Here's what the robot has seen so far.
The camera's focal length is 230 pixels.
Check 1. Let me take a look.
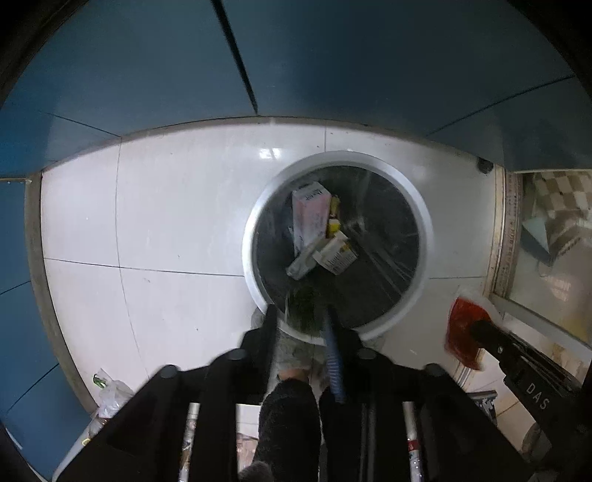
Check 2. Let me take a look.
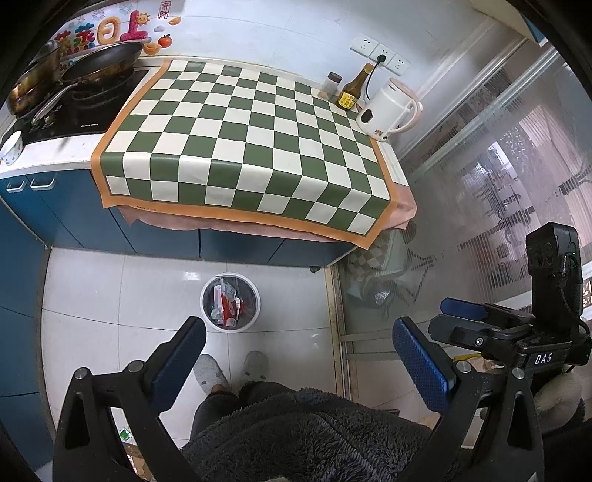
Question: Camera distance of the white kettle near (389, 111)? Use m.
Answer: ~0.649 m.

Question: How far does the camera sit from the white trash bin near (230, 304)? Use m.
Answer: ~0.861 m.

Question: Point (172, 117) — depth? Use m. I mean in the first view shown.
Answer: ~0.350 m.

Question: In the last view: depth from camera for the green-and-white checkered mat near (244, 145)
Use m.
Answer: ~0.508 m.

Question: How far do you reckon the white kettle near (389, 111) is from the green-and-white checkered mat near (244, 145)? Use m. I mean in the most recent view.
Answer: ~0.531 m.

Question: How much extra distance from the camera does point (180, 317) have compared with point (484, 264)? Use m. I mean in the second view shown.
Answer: ~0.417 m.

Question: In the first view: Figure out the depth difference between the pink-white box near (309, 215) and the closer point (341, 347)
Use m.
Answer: ~0.283 m.

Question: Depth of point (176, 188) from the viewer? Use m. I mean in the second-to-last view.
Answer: ~0.509 m.

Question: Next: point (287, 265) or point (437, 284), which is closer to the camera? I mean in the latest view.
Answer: Point (437, 284).

